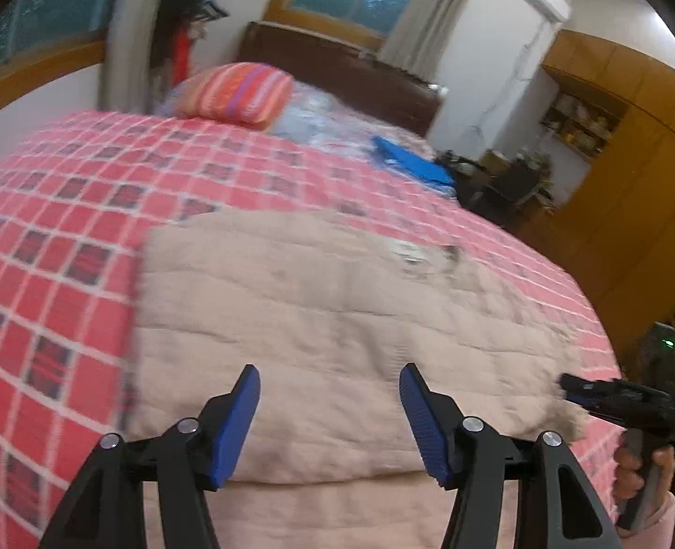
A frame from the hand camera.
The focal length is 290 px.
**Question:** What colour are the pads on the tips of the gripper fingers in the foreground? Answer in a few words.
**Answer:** Dark blue

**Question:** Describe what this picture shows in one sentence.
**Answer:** A beige garment is spread out on a bed with a checked cover, with black gripper fingers in the foreground and a hand holding another black gripper at the right edge.

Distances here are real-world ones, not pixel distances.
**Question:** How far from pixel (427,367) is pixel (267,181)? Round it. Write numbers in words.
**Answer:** thirty centimetres

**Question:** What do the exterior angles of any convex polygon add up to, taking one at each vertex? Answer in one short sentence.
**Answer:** They always add up to 360 degrees.

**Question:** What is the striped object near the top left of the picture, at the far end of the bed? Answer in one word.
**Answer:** Pillow

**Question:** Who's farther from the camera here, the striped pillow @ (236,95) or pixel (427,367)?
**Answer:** the striped pillow @ (236,95)

